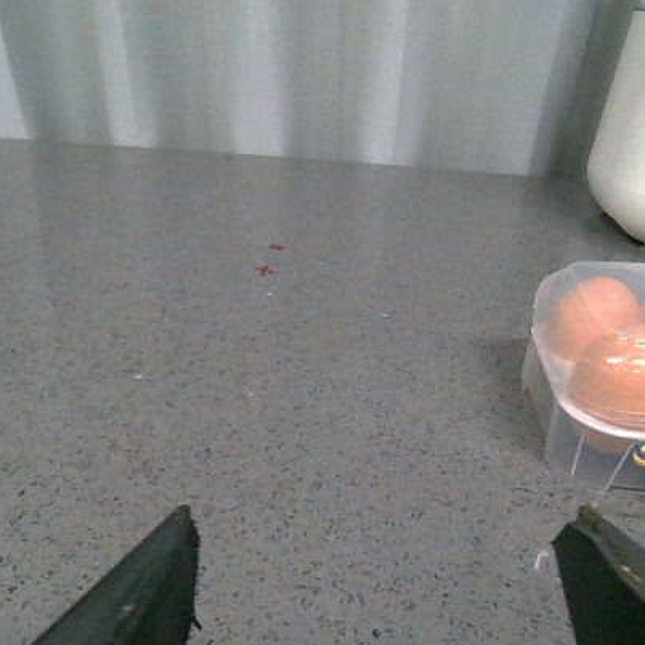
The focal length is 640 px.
Looking at this photo, what's the depth of the egg near (602, 305)? Measure in centimetres. Roughly is fine. Answer in JSON.
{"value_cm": 27}

How far is the egg near (602, 305) laterally from where the fingertips are? Measure in centimetres. Roughly is fine. Answer in JSON. Positive means left.
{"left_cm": -11}

